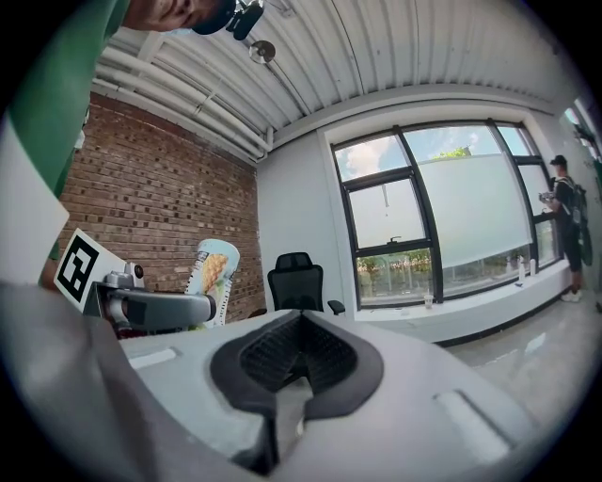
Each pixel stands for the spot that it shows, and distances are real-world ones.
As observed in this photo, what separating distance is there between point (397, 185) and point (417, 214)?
0.384 meters

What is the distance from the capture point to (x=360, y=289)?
4.981 ft

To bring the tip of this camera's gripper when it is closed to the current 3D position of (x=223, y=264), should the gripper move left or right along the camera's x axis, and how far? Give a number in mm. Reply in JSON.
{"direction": "left", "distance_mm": 86}

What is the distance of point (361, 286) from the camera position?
1.524 metres

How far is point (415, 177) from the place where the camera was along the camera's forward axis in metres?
1.253

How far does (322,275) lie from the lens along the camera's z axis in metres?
1.267

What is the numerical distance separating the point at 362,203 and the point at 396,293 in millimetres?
1082

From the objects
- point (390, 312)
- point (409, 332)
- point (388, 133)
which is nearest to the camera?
point (409, 332)

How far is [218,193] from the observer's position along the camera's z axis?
134.3 centimetres

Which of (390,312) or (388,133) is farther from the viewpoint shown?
(388,133)

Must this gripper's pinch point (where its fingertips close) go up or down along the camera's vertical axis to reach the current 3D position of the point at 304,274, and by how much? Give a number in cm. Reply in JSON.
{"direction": "down", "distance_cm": 24.5}

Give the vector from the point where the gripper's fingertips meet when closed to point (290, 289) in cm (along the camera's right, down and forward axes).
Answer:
(-11.0, 37.1, 110.6)

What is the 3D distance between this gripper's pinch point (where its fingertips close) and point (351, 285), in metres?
1.322

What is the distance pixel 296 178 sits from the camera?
1627mm

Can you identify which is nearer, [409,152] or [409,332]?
[409,332]

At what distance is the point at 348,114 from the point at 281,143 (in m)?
0.934

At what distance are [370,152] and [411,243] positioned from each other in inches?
47.79

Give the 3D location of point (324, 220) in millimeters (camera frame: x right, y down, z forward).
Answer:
(212, -214, 1445)

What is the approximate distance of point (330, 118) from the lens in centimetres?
135.8

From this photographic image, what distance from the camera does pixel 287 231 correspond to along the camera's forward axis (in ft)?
5.364

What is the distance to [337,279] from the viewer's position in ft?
4.424

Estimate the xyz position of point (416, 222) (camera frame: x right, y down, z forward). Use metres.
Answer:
(1.211, -0.203, 1.285)

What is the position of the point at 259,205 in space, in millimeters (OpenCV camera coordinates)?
(-609, -492, 1870)

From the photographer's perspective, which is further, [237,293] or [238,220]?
[238,220]

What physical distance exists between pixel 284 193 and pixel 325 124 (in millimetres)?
1032

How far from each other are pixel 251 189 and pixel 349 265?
5.130 feet

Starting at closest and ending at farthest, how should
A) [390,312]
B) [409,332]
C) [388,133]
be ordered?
[409,332], [390,312], [388,133]
